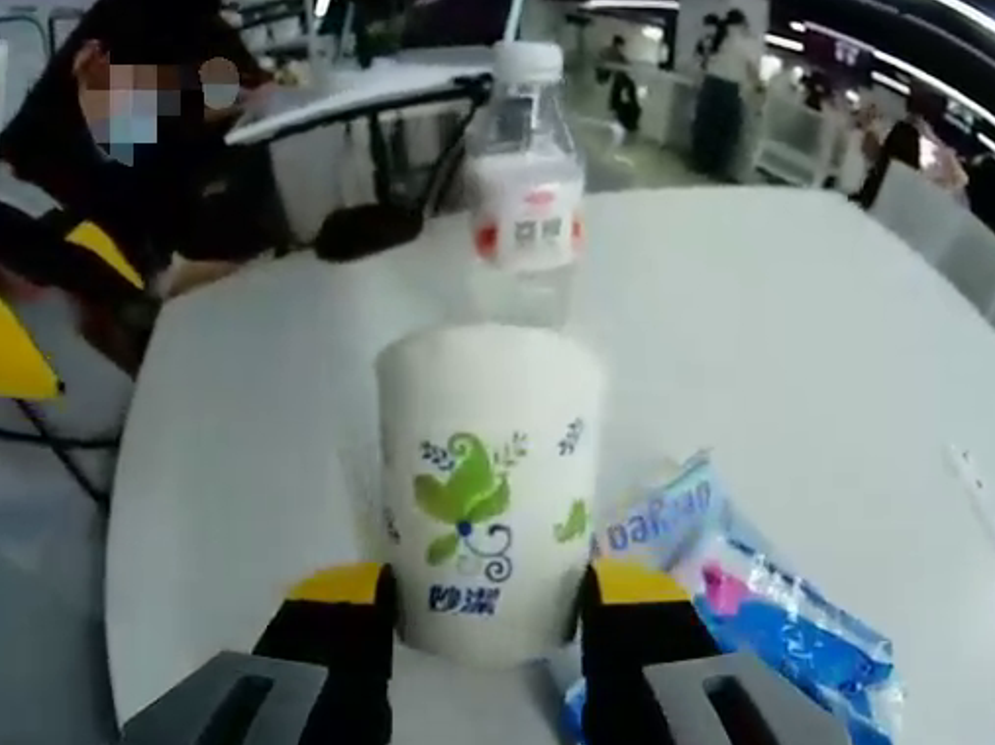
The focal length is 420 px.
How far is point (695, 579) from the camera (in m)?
0.134
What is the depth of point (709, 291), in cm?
30.2
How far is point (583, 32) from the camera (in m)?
2.945
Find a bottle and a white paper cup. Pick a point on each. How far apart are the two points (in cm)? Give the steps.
Bottle: pixel (523, 163), depth: about 16.9 cm
White paper cup: pixel (487, 404), depth: about 9.5 cm
Difference across the image: about 10.4 cm
Depth difference = 16.9 - 9.5 = 7.4 cm
Total distance = sqrt(difference across the image^2 + depth difference^2) = sqrt(10.4^2 + 7.4^2) = 12.8 cm
